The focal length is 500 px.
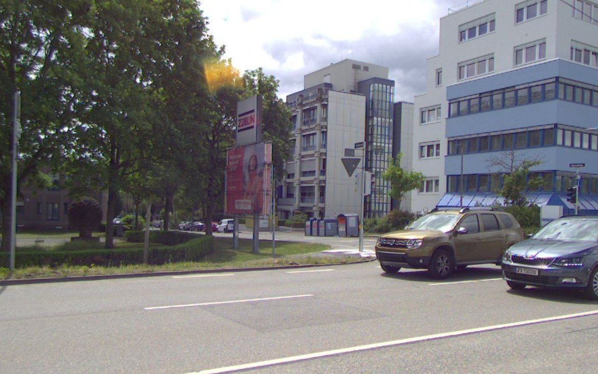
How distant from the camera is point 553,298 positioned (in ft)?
28.9

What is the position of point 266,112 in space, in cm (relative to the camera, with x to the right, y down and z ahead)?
(-205, -440, 3084)

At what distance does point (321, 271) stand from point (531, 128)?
1498 inches

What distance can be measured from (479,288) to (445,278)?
1229 millimetres

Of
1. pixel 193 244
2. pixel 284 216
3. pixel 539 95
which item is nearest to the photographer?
pixel 193 244

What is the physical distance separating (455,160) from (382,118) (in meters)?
23.8

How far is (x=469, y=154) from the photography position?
4926cm

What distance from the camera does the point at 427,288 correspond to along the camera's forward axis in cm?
952

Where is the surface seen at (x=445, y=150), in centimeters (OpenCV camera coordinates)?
(1470, -350, 5192)

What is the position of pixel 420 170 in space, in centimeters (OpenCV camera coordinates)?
(1315, -168, 5559)

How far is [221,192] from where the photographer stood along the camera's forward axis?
27.2 metres

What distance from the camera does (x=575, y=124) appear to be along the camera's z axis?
44.3m

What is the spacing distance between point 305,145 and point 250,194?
50.5 metres

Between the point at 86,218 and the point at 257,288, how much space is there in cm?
2332

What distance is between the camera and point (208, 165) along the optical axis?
30.3 metres

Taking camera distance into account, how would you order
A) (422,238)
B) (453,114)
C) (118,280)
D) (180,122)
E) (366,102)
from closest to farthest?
1. (118,280)
2. (422,238)
3. (180,122)
4. (453,114)
5. (366,102)

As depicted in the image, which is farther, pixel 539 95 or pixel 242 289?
pixel 539 95

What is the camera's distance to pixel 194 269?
11.8 m

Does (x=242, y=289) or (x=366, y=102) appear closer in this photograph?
(x=242, y=289)

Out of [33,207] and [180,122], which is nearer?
[180,122]

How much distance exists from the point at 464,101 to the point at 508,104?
16.3ft

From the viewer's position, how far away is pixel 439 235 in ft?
39.6

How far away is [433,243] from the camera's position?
1197cm
